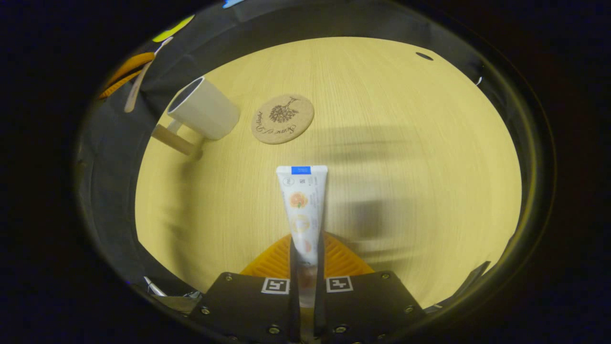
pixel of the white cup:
column 203, row 109
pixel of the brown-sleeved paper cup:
No brown-sleeved paper cup in view.
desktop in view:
YES.
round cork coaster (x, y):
column 282, row 118
